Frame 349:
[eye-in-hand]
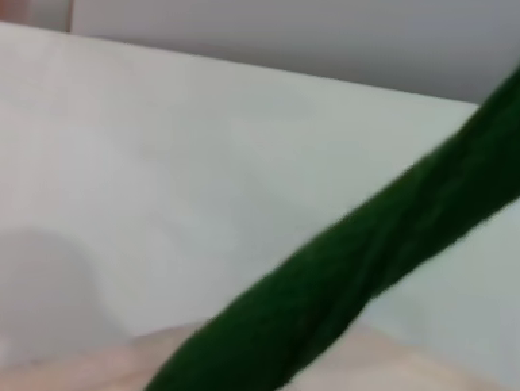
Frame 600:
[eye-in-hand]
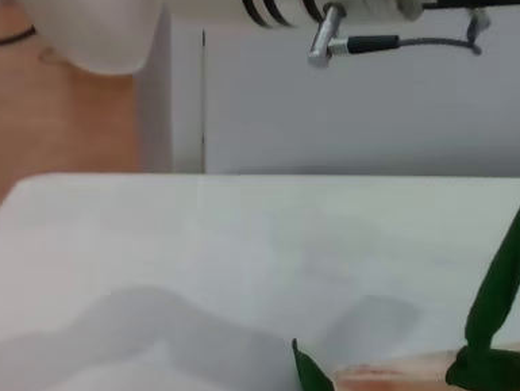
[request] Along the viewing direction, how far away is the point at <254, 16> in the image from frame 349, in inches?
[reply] Somewhere near 24.9 inches.
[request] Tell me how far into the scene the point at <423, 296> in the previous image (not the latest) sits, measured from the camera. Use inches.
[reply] It's 17.0 inches away.
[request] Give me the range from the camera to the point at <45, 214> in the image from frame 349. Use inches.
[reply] 17.0 inches from the camera.
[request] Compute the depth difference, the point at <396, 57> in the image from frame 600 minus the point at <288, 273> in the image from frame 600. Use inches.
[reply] The point at <396, 57> in the image from frame 600 is farther by 6.3 inches.
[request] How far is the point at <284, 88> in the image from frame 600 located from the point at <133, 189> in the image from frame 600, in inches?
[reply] About 6.5 inches apart.
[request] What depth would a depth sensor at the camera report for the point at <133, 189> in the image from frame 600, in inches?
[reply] That's 28.5 inches.
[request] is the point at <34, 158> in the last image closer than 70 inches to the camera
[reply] Nope
